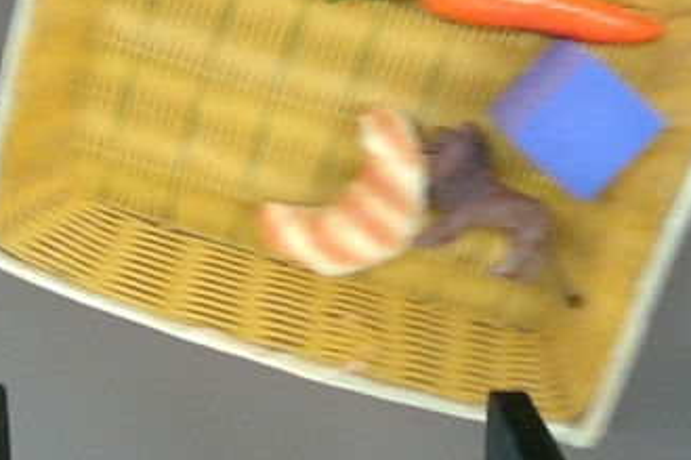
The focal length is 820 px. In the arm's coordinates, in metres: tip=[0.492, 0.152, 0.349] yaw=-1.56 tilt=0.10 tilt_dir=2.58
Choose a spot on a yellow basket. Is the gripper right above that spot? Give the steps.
Yellow basket: at (181, 89)
Where the gripper would land: (316, 97)
Offset right in the image ~ -0.085 m
Offset up in the image ~ 0.006 m
Image right, in the arm's axes = (cos(yaw), sin(yaw)) = (cos(-1.56), sin(-1.56)) = (0.011, -1.000)
Image up, in the arm's axes = (-sin(yaw), cos(yaw)) = (1.000, 0.011)
Move = offset right * image right + offset up * image up = -0.085 * (0.011, -1.000) + 0.006 * (1.000, 0.011) = (0.005, 0.085) m
New position = tip + move = (0.492, 0.152) + (0.005, 0.085) = (0.497, 0.237) m
Length of the move = sqrt(0.005**2 + 0.085**2) = 0.085 m
Lined up (within 0.02 m)? 0.085 >= 0.02, so no
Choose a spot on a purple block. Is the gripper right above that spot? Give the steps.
Purple block: at (568, 110)
Where the gripper would land: (316, 97)
Offset right in the image ~ 0.137 m
Offset up in the image ~ 0.004 m
Image right, in the arm's axes = (cos(yaw), sin(yaw)) = (cos(-1.56), sin(-1.56)) = (0.011, -1.000)
Image up, in the arm's axes = (-sin(yaw), cos(yaw)) = (1.000, 0.011)
Move = offset right * image right + offset up * image up = 0.137 * (0.011, -1.000) + 0.004 * (1.000, 0.011) = (0.006, -0.137) m
New position = tip + move = (0.492, 0.152) + (0.006, -0.137) = (0.498, 0.015) m
Length of the move = sqrt(0.006**2 + (-0.137)**2) = 0.137 m
Lined up (within 0.02 m)? 0.137 >= 0.02, so no
